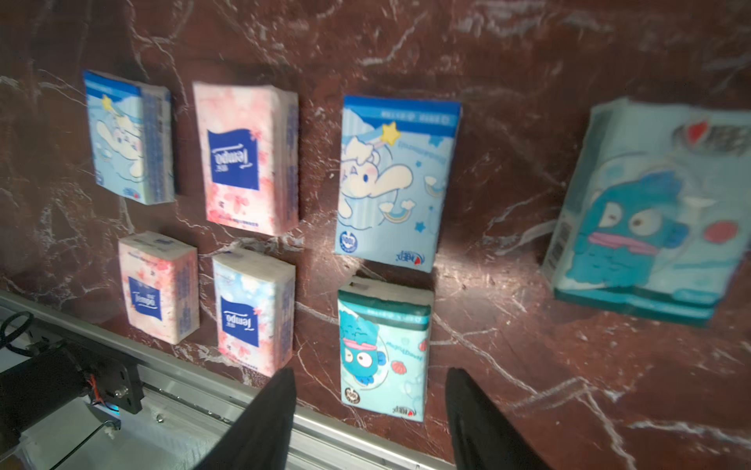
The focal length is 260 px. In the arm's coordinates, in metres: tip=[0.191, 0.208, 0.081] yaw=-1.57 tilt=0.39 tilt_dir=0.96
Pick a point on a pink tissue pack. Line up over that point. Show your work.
Pink tissue pack: at (248, 118)
Where the gripper would land: (400, 310)
Offset right in the image ≈ -0.081 m
Offset up in the image ≈ 0.091 m
Image right, in the arm's axes = (cos(yaw), sin(yaw)) = (cos(-1.57), sin(-1.57)) = (0.001, -1.000)
Image up, in the arm's axes = (-sin(yaw), cos(yaw)) = (1.000, 0.001)
Move = offset right * image right + offset up * image up = -0.081 * (0.001, -1.000) + 0.091 * (1.000, 0.001) = (0.091, 0.081) m
Target = tip + move = (0.191, 0.208) + (0.091, 0.081) = (0.282, 0.289) m
Length of the move = sqrt(0.091^2 + 0.081^2) = 0.122 m
Lined up before the move (within 0.02 m)? 0.122 >= 0.02, so no
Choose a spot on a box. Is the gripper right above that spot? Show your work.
Box: at (129, 106)
Where the gripper would land: (400, 310)
Offset right in the image ≈ -0.174 m
Offset up in the image ≈ 0.101 m
Image right, in the arm's axes = (cos(yaw), sin(yaw)) = (cos(-1.57), sin(-1.57)) = (0.001, -1.000)
Image up, in the arm's axes = (-sin(yaw), cos(yaw)) = (1.000, 0.001)
Move = offset right * image right + offset up * image up = -0.174 * (0.001, -1.000) + 0.101 * (1.000, 0.001) = (0.101, 0.174) m
Target = tip + move = (0.191, 0.208) + (0.101, 0.174) = (0.292, 0.382) m
Length of the move = sqrt(0.101^2 + 0.174^2) = 0.201 m
Lined up (within 0.02 m)? 0.201 >= 0.02, so no
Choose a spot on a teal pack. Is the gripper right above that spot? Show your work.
Teal pack: at (653, 229)
Where the gripper would land: (400, 310)
Offset right in the image ≈ 0.091 m
Offset up in the image ≈ 0.050 m
Image right, in the arm's axes = (cos(yaw), sin(yaw)) = (cos(-1.57), sin(-1.57)) = (0.001, -1.000)
Image up, in the arm's axes = (-sin(yaw), cos(yaw)) = (1.000, 0.001)
Move = offset right * image right + offset up * image up = 0.091 * (0.001, -1.000) + 0.050 * (1.000, 0.001) = (0.050, -0.091) m
Target = tip + move = (0.191, 0.208) + (0.050, -0.091) = (0.241, 0.117) m
Length of the move = sqrt(0.050^2 + (-0.091)^2) = 0.104 m
Lined up (within 0.02 m)? 0.104 >= 0.02, so no
